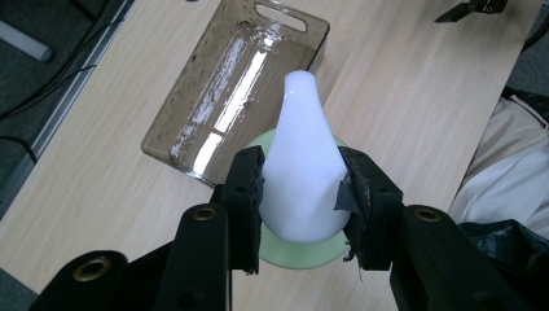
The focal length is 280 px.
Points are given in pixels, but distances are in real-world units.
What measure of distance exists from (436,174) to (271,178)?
38.2 centimetres

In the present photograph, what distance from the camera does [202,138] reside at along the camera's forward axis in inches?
17.25

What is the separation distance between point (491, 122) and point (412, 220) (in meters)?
0.456

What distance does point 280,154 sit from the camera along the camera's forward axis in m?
0.097

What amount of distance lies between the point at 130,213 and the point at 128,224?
18mm

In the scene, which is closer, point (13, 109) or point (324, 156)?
point (324, 156)

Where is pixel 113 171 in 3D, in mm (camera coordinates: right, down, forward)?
(-258, 26, 448)

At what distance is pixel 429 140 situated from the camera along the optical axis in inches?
15.99

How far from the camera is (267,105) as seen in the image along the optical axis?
0.436 metres

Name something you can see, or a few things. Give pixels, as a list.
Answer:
- clear tray (194, 130)

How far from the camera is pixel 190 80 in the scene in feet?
1.330

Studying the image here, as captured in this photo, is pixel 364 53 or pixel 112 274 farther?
pixel 364 53

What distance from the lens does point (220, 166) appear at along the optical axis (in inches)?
16.95

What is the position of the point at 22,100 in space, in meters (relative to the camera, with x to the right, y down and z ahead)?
(-1.068, -0.234, 1.182)

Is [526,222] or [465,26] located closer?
[526,222]

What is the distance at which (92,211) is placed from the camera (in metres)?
0.442

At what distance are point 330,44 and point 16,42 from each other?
4.611ft

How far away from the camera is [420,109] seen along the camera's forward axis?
413 millimetres
